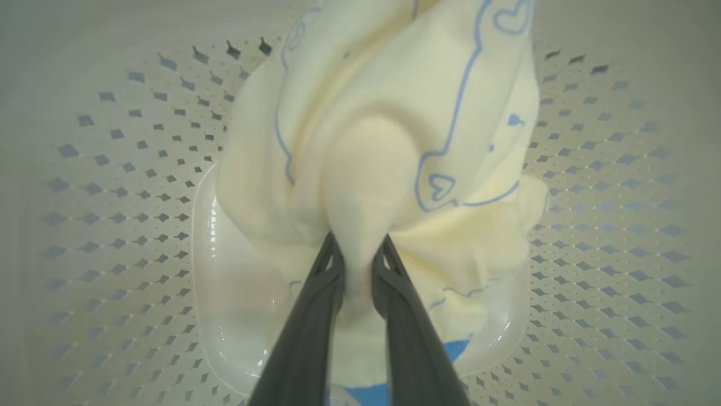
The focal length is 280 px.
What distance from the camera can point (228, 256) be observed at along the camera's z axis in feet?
0.62

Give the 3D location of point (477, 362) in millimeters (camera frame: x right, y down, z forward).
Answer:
(87, 125, 203)

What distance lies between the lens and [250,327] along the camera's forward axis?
0.19 metres

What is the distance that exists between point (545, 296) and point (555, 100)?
12.4 centimetres

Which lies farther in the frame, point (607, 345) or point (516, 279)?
point (516, 279)

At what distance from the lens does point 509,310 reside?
19.7 centimetres

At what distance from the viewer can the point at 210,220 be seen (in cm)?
18.6

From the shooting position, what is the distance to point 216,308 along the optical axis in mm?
190

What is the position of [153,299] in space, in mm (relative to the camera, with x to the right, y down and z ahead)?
(-134, 67, 173)

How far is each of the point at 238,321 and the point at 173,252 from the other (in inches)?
2.55

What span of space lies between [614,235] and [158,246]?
26.6cm

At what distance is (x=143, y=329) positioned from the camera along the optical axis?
0.542 feet

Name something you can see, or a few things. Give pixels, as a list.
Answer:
- clothes [394, 141]
- basket [113, 225]

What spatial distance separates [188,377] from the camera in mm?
183

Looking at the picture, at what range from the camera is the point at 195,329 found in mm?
188

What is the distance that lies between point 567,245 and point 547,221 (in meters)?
0.02
